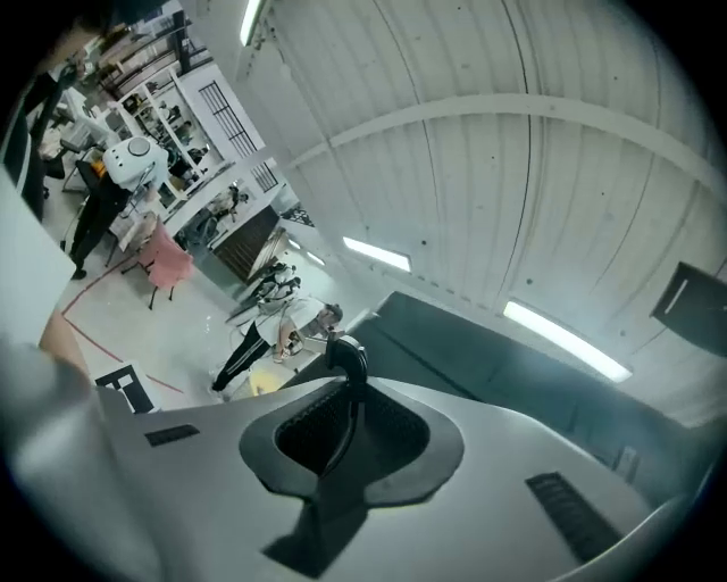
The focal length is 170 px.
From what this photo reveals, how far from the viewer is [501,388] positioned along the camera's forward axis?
16.5 centimetres

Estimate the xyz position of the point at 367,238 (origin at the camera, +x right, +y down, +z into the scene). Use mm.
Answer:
(117, -882, 2788)

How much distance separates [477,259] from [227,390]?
3084mm

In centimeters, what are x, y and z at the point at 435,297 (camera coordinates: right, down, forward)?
(105.1, 8.9, 227.9)

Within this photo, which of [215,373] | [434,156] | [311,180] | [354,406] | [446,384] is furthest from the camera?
[311,180]

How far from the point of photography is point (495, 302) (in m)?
1.643

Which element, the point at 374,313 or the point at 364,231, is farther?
the point at 364,231

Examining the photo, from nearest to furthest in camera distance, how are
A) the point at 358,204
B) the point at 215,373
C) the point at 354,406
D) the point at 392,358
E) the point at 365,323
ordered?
the point at 354,406 → the point at 392,358 → the point at 365,323 → the point at 215,373 → the point at 358,204

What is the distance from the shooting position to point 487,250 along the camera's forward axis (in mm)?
1324

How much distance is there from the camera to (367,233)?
8.794 feet

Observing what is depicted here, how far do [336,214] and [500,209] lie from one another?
2525 mm

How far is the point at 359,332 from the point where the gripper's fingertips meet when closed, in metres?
0.258

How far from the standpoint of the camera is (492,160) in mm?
786

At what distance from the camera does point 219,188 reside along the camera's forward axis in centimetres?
209.7

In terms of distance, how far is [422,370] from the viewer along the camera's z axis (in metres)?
0.237

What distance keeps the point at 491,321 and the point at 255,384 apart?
2625 millimetres

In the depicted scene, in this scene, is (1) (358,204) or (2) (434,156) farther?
(1) (358,204)

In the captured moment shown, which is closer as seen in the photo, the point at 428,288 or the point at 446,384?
the point at 446,384

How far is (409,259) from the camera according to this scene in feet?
5.644

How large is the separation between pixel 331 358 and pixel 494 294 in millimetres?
2099

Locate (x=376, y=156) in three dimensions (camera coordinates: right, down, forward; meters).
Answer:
(0.161, -1.339, 1.445)

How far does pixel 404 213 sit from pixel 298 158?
1.911 meters

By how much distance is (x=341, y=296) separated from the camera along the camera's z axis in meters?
4.453

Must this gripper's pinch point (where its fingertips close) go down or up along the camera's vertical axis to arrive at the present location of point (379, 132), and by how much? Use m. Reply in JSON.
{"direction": "up", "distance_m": 1.459}

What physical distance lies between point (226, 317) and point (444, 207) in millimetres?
3867

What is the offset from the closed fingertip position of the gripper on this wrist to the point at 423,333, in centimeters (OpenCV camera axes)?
(12.1, 2.4, 18.9)

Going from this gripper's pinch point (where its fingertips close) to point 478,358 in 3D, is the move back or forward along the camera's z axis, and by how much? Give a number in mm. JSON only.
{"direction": "forward", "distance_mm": 107}
